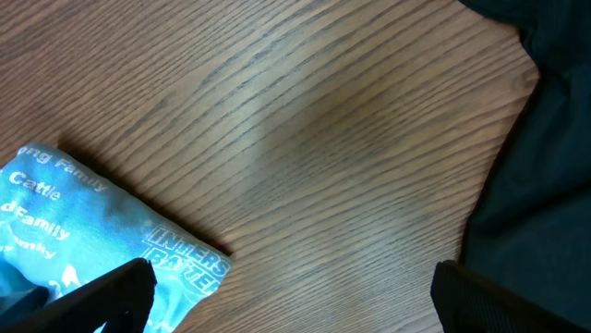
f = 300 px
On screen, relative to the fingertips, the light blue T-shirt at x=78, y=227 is higher.
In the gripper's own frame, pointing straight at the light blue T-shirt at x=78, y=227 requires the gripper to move down.
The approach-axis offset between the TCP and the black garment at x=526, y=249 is 0.133 meters.
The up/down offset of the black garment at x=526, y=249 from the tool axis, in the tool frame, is 0.101 meters down.
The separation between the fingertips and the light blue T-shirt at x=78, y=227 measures 0.210 meters.
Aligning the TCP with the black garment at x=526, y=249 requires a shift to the right.
